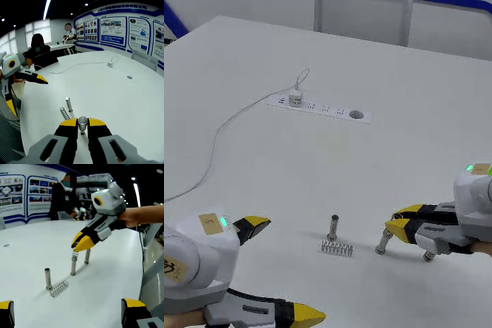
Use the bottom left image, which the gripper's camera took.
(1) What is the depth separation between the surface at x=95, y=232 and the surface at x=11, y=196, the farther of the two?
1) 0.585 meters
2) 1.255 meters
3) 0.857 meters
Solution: 2
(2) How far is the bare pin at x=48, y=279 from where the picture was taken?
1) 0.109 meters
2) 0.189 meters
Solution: 2
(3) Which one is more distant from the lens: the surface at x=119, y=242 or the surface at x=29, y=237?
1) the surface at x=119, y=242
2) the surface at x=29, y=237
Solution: 1
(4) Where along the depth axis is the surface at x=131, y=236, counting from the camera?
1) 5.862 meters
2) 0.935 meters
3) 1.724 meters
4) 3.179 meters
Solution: 2
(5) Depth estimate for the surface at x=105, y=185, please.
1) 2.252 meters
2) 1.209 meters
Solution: 1
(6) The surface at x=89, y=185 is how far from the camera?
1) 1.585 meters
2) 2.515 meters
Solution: 2
